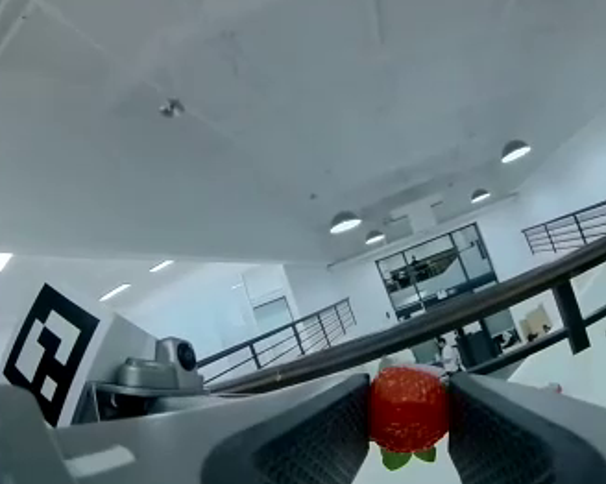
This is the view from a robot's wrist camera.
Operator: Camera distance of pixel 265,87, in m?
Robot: The camera is 3.09m from pixel 265,87.
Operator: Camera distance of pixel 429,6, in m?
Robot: The camera is 2.22m from pixel 429,6.
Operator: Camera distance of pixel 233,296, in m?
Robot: The camera is 6.41m from pixel 233,296.
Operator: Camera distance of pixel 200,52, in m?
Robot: The camera is 2.45m from pixel 200,52.
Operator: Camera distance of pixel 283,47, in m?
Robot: The camera is 2.62m from pixel 283,47.
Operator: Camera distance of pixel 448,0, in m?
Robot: The camera is 2.13m from pixel 448,0.
